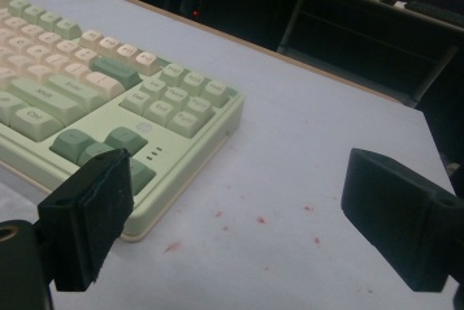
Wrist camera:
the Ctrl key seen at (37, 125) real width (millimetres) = 23
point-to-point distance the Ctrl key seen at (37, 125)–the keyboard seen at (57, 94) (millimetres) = 33
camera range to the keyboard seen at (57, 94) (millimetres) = 180
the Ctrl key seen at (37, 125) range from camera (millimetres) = 157
